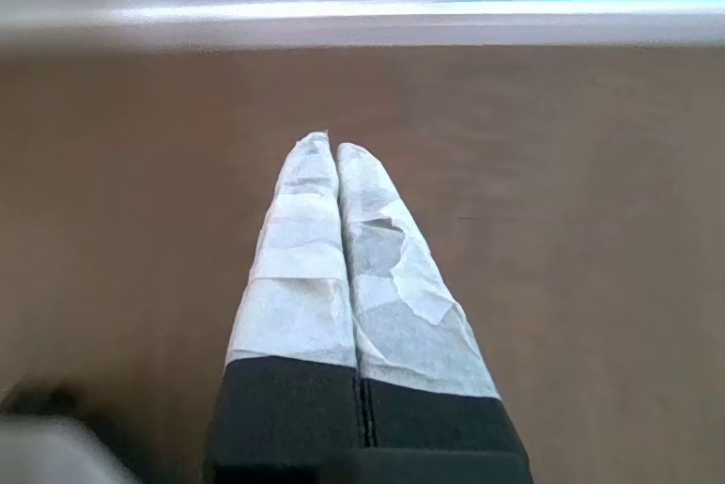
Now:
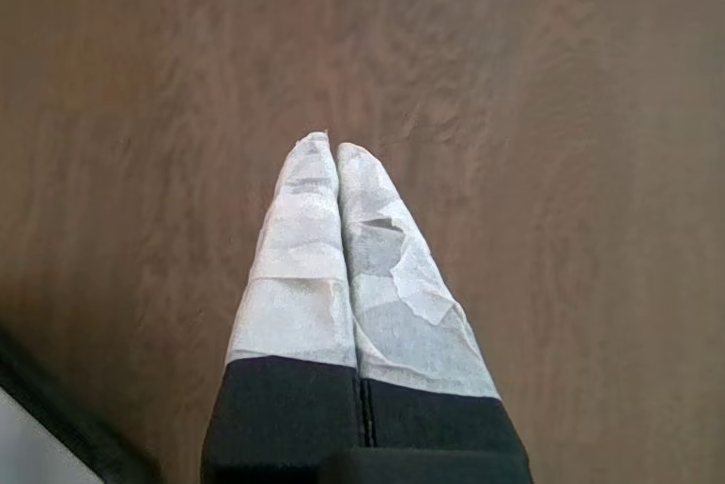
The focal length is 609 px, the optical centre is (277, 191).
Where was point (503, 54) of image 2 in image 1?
[551, 131]
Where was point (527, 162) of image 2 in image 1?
[585, 231]
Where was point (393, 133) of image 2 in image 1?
[450, 212]
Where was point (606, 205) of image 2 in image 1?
[672, 268]
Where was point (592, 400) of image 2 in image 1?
[684, 470]
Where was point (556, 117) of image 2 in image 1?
[610, 186]
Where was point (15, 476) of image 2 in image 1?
out of view
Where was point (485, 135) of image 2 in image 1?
[540, 209]
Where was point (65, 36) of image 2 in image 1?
[150, 149]
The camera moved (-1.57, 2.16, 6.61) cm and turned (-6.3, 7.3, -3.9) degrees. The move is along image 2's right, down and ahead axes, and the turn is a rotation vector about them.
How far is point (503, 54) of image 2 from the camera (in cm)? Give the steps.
Same point in image 1: (551, 131)
Lens distortion: small
With the camera's turn undone = (551, 131) rotated by (6.3, -7.3, 3.9) degrees = (471, 83)
Shift in x = 471 - 503 = -32 px
Pixels from centre = 471 - 277 = 194 px
Depth = (focal length · move right - pixels from centre · move ahead) / shift = (609 · (-1.57) - 194 · 6.61) / (-32) = (-956.13 - 1282.34) / (-32) = -2238.47 / (-32) = 70.0 cm
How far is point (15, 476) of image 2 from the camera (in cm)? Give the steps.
Same point in image 1: out of view, so can't triangulate
Estimated depth ≈ 41.8 cm
